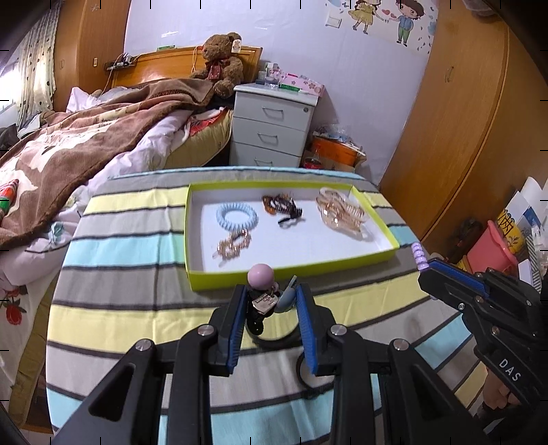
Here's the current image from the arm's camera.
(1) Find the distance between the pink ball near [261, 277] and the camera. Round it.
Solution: Approx. 0.11 m.
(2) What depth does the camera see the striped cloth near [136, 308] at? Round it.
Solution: Approx. 0.17 m.
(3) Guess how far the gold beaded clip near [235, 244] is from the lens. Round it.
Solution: Approx. 0.25 m.
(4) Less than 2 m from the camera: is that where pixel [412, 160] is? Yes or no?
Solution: Yes.
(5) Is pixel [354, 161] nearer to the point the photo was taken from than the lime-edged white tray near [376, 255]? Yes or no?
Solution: No.
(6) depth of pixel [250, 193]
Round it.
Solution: Approx. 0.31 m.
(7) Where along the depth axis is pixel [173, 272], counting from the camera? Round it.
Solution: Approx. 0.21 m.
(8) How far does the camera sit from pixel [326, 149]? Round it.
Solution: Approx. 1.14 m.
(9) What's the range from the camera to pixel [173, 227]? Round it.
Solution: Approx. 0.25 m.
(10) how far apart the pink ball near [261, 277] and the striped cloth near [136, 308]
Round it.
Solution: Approx. 0.15 m.
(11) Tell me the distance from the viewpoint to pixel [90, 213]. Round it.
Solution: Approx. 0.24 m.
